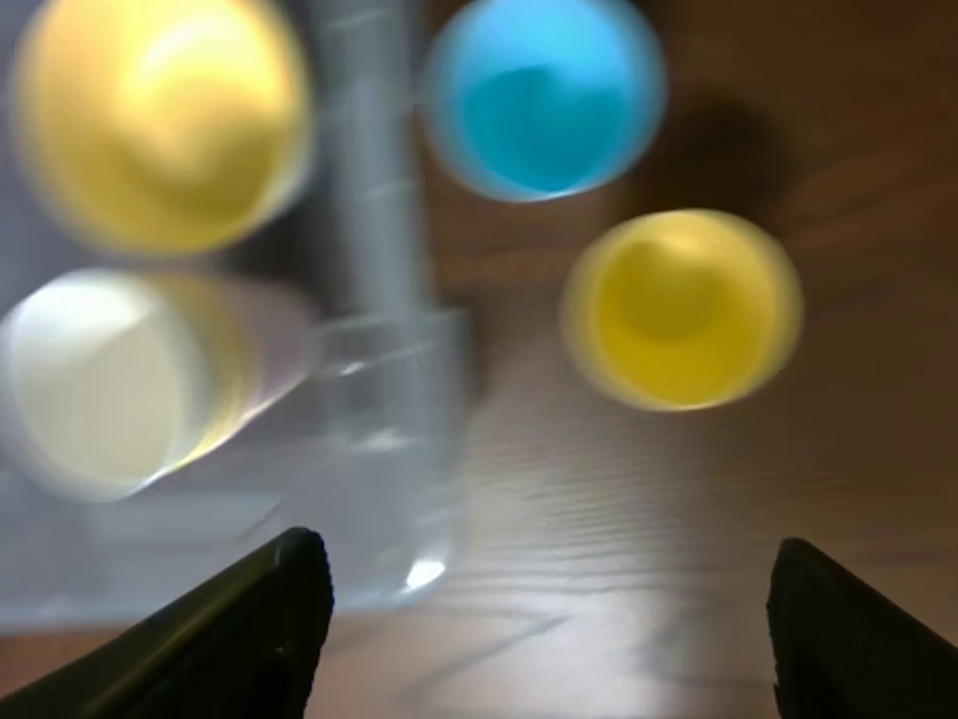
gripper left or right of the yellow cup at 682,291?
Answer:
Left.
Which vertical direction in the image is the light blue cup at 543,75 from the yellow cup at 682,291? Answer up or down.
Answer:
Up.
